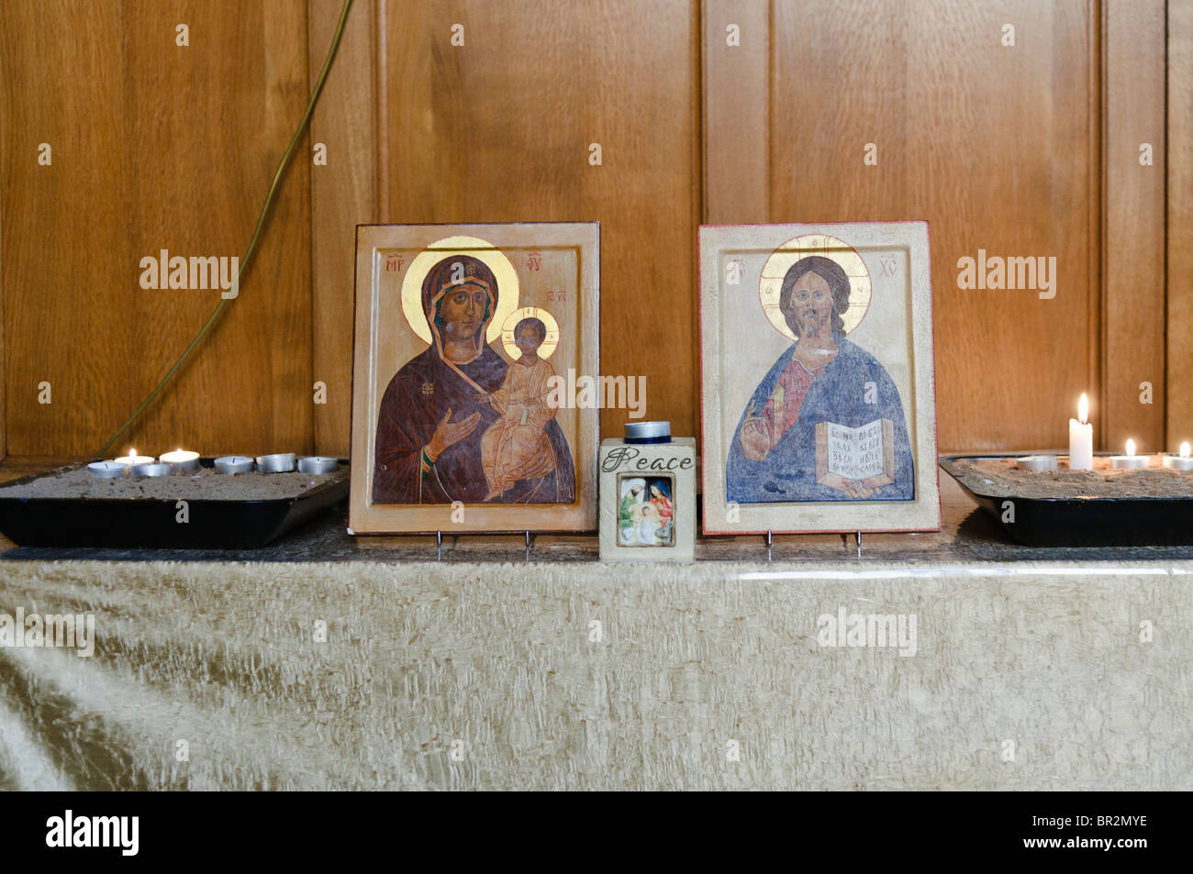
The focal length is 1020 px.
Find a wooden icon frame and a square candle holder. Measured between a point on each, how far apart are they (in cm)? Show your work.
Wooden icon frame: pixel (850, 389), depth ≈ 88.6 cm
Square candle holder: pixel (647, 500), depth ≈ 83.9 cm
Difference across the image ≈ 20.2 cm
Depth difference = 88.6 - 83.9 = 4.7 cm
Distance = √(difference across the image² + depth difference²) = √(20.2² + 4.7²) = 20.7 cm
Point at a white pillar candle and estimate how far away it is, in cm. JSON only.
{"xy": [1081, 437], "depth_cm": 98.3}
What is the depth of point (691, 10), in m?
1.181
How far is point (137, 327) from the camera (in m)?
1.224
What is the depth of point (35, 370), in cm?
123.3
